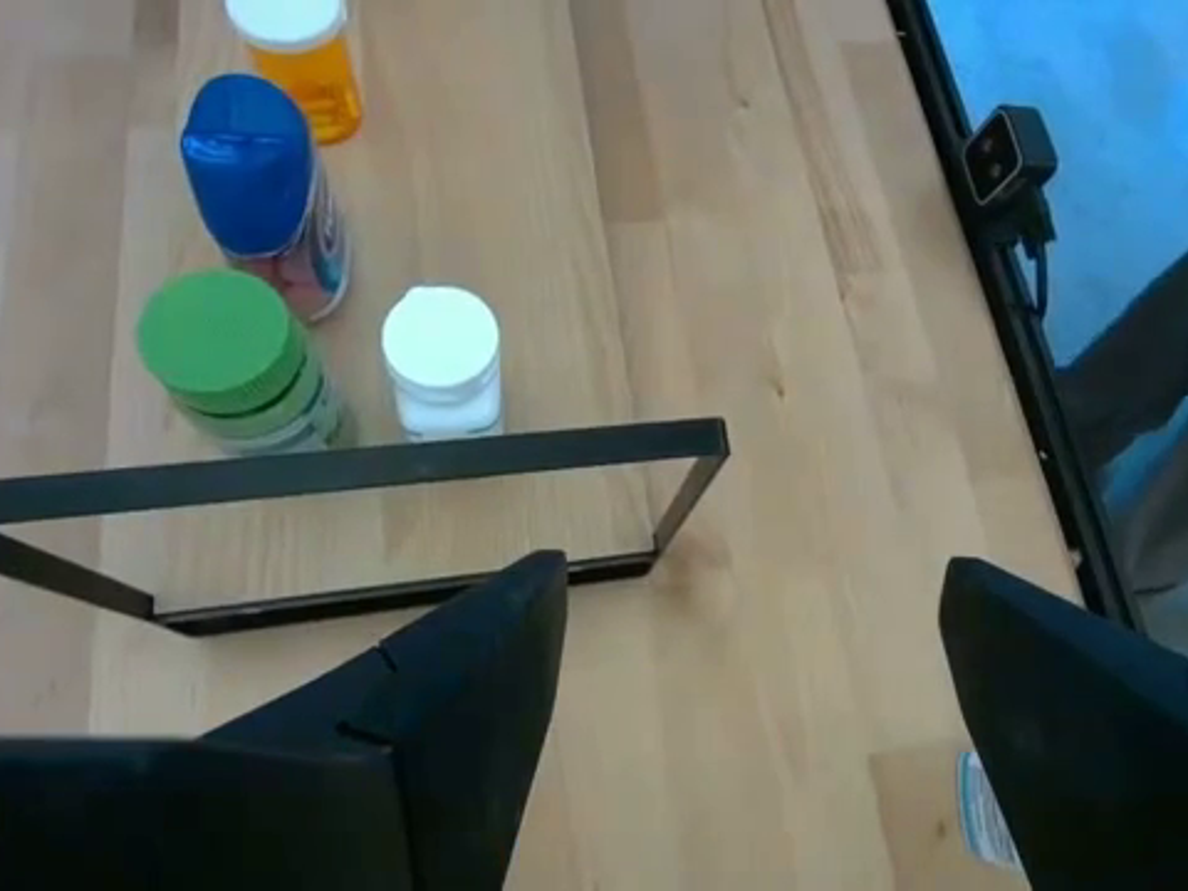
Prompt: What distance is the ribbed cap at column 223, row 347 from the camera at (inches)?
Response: 9.8

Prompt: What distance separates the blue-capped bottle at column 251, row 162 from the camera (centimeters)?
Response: 27.7

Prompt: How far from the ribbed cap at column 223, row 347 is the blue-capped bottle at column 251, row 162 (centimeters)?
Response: 7.4

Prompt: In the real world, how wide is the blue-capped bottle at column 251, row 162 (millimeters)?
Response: 45

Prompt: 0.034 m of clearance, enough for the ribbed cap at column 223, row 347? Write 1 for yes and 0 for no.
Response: 0

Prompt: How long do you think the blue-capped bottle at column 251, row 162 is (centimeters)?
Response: 9.5

